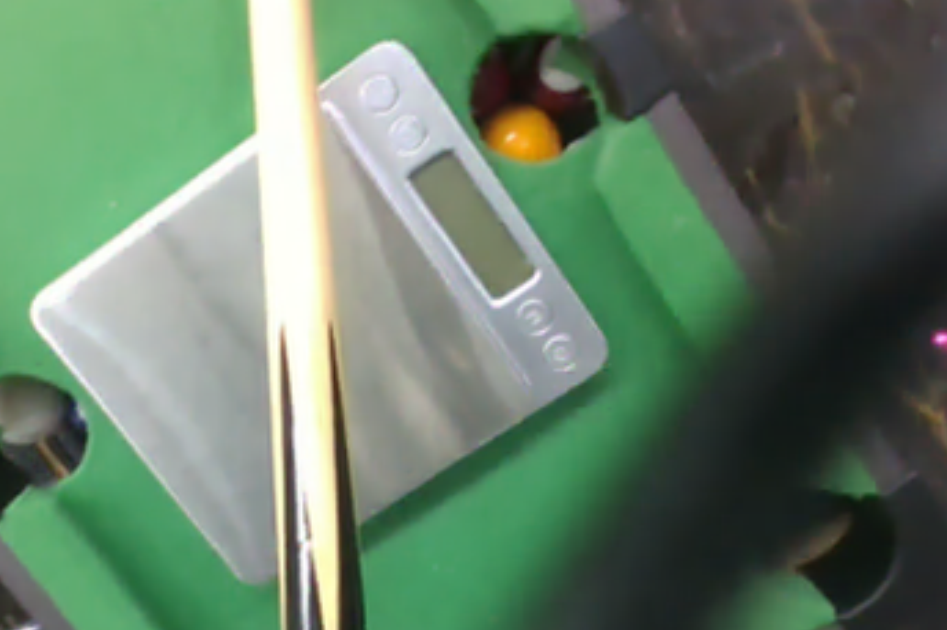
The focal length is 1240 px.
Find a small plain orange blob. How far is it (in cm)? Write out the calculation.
Location: (521, 136)
Opposite edges: (485, 133), (560, 133)
Apparent size = 560 − 485 = 75 px
Physical size ≈ 2.2 cm
Distance from the camera = focal length × physical size / apparent size = 1240 × 2.2 / 75 = 36.4 cm
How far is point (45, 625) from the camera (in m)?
0.366
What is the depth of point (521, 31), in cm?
30.9
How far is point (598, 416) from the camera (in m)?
0.349
